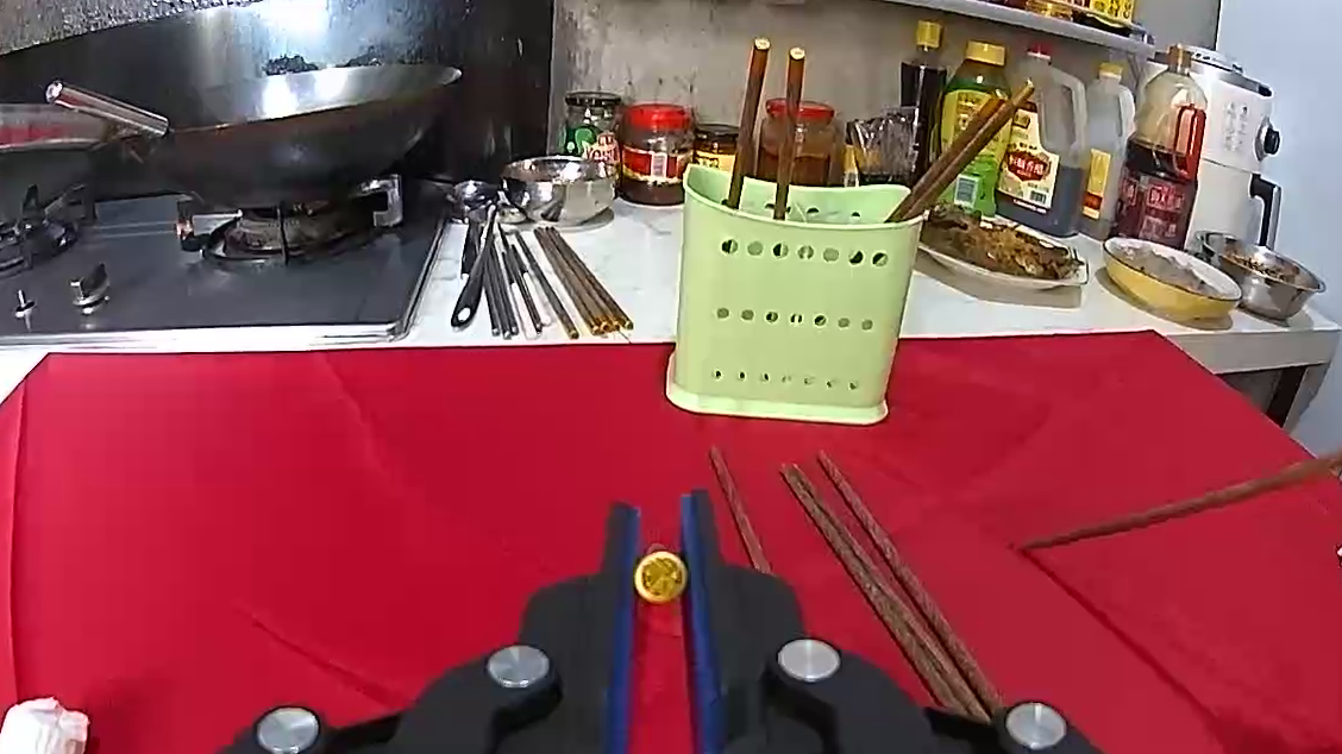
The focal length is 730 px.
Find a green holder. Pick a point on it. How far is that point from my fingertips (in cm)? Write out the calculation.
Where the fingertips would meet: at (648, 538), depth ≈ 13.1 cm
Green holder: at (790, 307), depth ≈ 41.8 cm
Forward = object depth - fingertip depth = 41.8 - 13.1 = 28.7 cm
Right of the fingertips ≈ 8.1 cm
Down from the fingertips ≈ -5.8 cm
Distance = sqrt(forward^2 + right^2 + down^2) = sqrt(28.7^2 + 8.1^2 + (-5.8)^2) = 30.4 cm
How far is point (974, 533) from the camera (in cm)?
35.3
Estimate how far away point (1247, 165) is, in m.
0.77
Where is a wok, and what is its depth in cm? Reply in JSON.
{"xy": [294, 130], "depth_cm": 50.2}
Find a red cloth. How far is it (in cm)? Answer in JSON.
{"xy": [294, 497], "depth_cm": 34.6}
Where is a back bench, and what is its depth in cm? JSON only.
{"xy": [652, 275], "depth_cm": 66.7}
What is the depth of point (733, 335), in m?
0.43
